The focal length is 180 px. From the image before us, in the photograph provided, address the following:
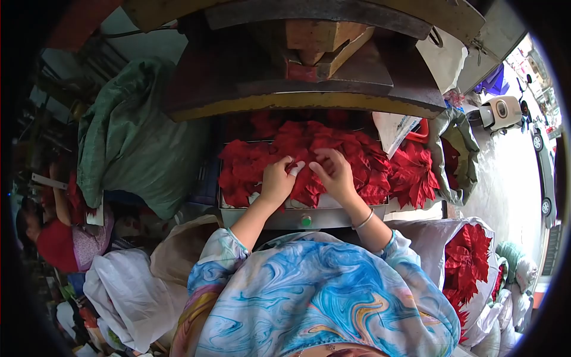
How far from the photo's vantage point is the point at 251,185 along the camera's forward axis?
514 millimetres

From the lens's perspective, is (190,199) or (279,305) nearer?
(279,305)

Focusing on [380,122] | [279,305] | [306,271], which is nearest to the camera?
[279,305]

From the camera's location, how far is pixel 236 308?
0.670ft

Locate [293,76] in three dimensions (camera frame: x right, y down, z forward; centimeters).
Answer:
(0.5, -11.6, 18.4)

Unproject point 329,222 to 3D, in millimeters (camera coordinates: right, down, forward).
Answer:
(123, 135, 537)

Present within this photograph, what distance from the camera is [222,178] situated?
50.6 centimetres

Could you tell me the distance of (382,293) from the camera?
0.203 m

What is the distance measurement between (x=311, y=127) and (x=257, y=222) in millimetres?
296

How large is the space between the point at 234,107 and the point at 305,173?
0.228 meters

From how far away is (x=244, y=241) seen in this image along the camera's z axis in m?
0.359

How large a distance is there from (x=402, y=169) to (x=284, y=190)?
36.7 cm

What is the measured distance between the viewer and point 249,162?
50.0cm

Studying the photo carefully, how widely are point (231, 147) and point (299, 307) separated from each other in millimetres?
445

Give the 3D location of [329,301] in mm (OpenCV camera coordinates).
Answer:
(56, 168, 203)

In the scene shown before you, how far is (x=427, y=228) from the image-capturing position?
1.507 ft

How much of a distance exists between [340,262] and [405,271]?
0.475 feet

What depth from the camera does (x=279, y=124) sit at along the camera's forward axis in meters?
0.519

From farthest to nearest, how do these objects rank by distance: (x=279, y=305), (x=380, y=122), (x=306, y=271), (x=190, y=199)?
1. (x=190, y=199)
2. (x=380, y=122)
3. (x=306, y=271)
4. (x=279, y=305)

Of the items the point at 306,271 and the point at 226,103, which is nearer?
the point at 226,103

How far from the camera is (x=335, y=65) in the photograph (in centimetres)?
17.8

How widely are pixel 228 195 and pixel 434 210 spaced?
1.541m

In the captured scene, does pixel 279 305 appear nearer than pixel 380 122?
Yes
